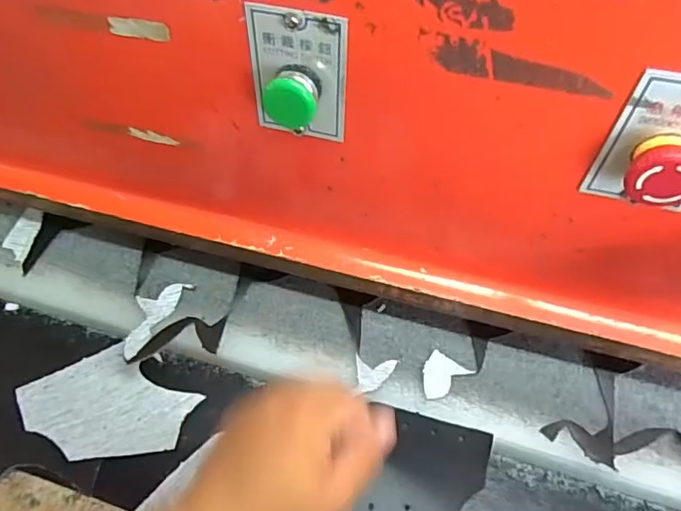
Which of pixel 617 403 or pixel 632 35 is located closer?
pixel 632 35

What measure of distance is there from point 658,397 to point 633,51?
31.5cm

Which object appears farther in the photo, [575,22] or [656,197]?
[656,197]

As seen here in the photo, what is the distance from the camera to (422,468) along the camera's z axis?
443 millimetres

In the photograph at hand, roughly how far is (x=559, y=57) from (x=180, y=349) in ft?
1.206

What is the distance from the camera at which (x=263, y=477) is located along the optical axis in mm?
277

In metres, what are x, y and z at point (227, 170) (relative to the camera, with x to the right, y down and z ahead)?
(-0.121, -0.091, 0.582)

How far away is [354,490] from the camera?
30.2 cm

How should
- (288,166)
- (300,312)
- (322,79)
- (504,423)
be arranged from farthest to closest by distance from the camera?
(288,166) > (300,312) > (504,423) > (322,79)

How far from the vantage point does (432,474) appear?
1.451ft

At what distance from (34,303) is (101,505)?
0.210 metres

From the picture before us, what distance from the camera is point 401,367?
0.473m

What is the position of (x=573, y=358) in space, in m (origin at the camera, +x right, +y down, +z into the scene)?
(0.202, 0.090, 0.485)

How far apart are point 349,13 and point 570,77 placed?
0.398 ft

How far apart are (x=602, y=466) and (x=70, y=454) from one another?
0.422m

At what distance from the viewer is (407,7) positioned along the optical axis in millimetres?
285

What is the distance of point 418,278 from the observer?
1.493 ft

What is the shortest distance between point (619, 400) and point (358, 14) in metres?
0.376

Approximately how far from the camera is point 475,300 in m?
0.448

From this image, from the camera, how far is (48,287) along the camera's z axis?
1.674ft

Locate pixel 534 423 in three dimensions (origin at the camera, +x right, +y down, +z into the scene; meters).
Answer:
(0.158, 0.137, 0.451)

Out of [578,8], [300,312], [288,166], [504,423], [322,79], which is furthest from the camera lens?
[288,166]

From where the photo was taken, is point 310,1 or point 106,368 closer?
point 310,1
